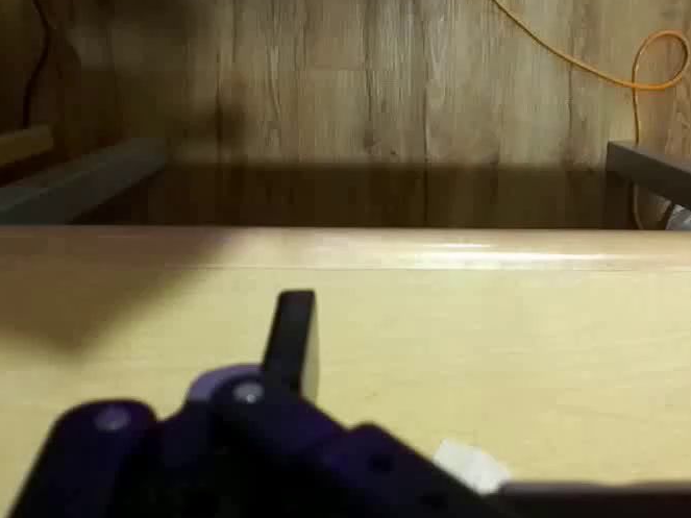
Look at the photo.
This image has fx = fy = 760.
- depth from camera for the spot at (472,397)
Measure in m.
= 0.595
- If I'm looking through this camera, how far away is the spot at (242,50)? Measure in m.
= 1.268
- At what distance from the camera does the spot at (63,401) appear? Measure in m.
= 0.605
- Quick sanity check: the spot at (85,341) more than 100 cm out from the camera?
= No
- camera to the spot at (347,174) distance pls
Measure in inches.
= 51.8
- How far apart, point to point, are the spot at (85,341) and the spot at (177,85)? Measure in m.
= 0.783
